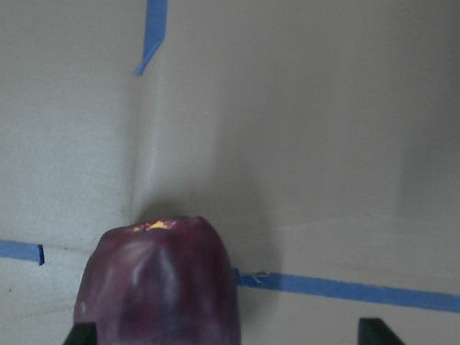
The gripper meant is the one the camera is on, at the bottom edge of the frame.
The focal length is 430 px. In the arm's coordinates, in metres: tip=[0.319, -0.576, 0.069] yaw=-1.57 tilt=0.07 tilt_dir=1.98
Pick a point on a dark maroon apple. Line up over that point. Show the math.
Dark maroon apple: pixel (157, 291)
Spot straight below the gripper: (224, 291)
Gap right in the picture ≈ -0.029 m
Gap up in the picture ≈ 0.005 m
Picture right, in the arm's axes = (cos(yaw), sin(yaw)) = (cos(-1.57), sin(-1.57)) = (0.001, -1.000)
Picture up, in the arm's axes = (-sin(yaw), cos(yaw)) = (1.000, 0.001)
Move = gap right × picture right + gap up × picture up = -0.029 × (0.001, -1.000) + 0.005 × (1.000, 0.001) = (0.005, 0.029) m
Goal = tip + move = (0.319, -0.576) + (0.005, 0.029) = (0.324, -0.547) m
Distance to move = √(0.005² + 0.029²) = 0.029 m
Already lined up (within 0.02 m)? 0.029 ≥ 0.02, so no
